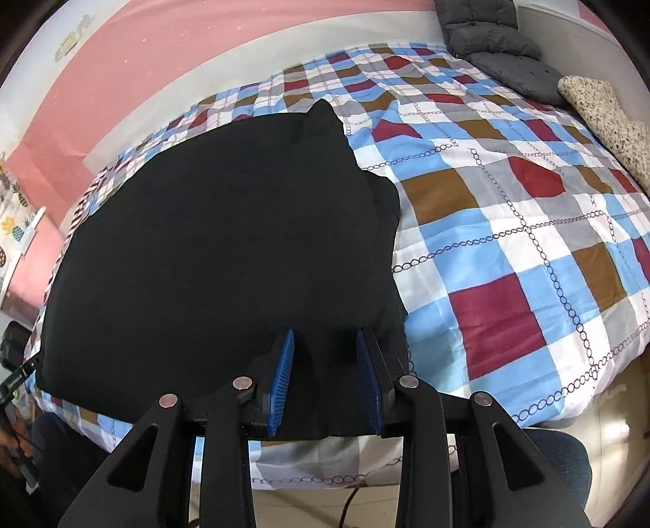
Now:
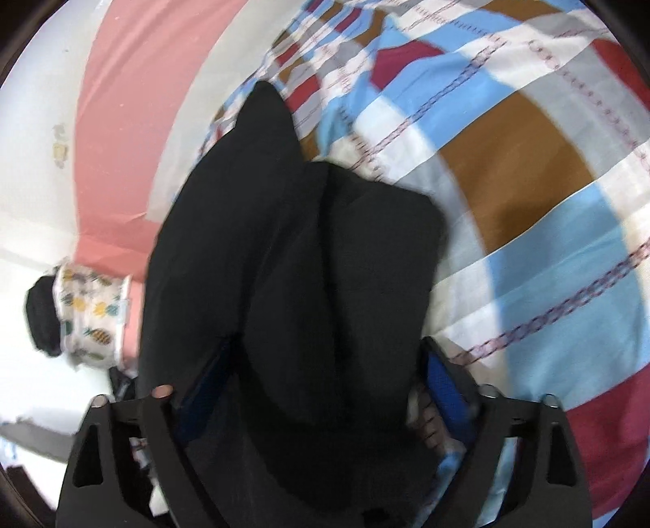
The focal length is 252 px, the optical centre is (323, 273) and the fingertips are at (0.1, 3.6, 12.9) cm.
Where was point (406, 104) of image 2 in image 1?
[389, 154]
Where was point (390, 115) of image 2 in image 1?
[376, 156]
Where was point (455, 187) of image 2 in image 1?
[407, 196]
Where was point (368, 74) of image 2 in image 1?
[369, 130]
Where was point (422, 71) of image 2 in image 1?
[405, 142]
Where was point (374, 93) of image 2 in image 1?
[371, 141]
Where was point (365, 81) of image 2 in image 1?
[366, 133]
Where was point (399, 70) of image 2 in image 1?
[391, 136]
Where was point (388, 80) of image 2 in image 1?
[382, 138]
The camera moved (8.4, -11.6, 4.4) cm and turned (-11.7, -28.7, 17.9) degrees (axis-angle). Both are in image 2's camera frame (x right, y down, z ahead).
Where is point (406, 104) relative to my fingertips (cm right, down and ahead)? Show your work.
Same point in image 1: (389, 154)
Lens distortion: large, but it mostly cancels out here
Corrected for the turn = (389, 154) rotated by (11.7, 28.7, -17.9) degrees = (508, -16)
Disparity in y = -16 - 104 = -120 px
Pixels from centre = -16 - 273 = -289 px
Depth = (focal length * move down - pixels from centre * move ahead) / disparity = (252 * (-11.6) - (-289) * 4.4) / (-120) = (-2923.2 - (-1271.6)) / (-120) = -1651.6 / (-120) = 13.8 cm
Right of the camera ~ 5.8 cm
Down from the camera ~ -11.7 cm
Offset = (right, down, depth) - fingertips = (5.8, -11.7, 13.8) - (0.1, 3.6, 12.9) = (5.7, -15.3, 0.9) cm
Between the fingers? no
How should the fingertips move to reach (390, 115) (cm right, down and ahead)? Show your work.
Same point in image 1: (376, 156)
Lens distortion: large, but it mostly cancels out here
Corrected for the turn = (376, 156) rotated by (11.7, 28.7, -17.9) degrees = (487, 3)
Disparity in y = 3 - 115 = -112 px
Pixels from centre = 3 - 273 = -270 px
Depth = (focal length * move down - pixels from centre * move ahead) / disparity = (252 * (-11.6) - (-270) * 4.4) / (-112) = (-2923.2 - (-1188)) / (-112) = -1735.2 / (-112) = 15.5 cm
Right of the camera ~ 4.9 cm
Down from the camera ~ -11.7 cm
Offset = (right, down, depth) - fingertips = (4.9, -11.7, 15.5) - (0.1, 3.6, 12.9) = (4.8, -15.3, 2.6) cm
Between the fingers? no
